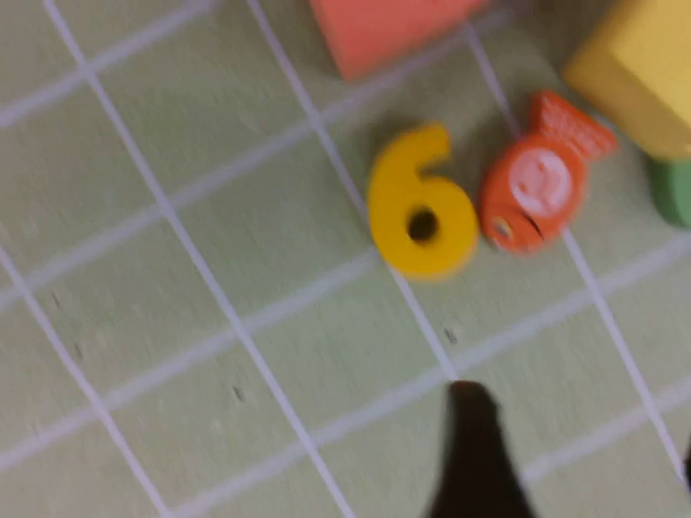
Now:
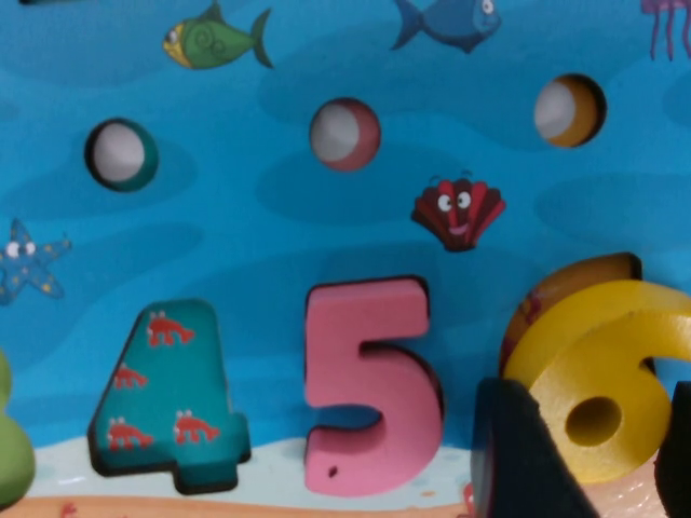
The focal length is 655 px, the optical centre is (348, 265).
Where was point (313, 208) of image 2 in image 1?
out of view
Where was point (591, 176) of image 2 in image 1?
out of view
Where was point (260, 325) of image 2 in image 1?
out of view
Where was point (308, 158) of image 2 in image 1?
out of view
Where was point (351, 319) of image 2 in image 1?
out of view
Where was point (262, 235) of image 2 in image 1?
out of view
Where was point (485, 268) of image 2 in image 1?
out of view
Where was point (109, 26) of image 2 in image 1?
out of view
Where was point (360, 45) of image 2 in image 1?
out of view
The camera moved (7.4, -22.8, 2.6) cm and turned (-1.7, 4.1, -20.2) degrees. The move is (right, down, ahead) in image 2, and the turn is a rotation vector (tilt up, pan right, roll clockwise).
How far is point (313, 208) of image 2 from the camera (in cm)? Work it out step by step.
Same point in image 1: out of view, so can't triangulate
Depth ≈ 12.1 cm
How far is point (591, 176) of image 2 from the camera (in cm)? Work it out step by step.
Same point in image 1: out of view, so can't triangulate
Depth ≈ 12.2 cm
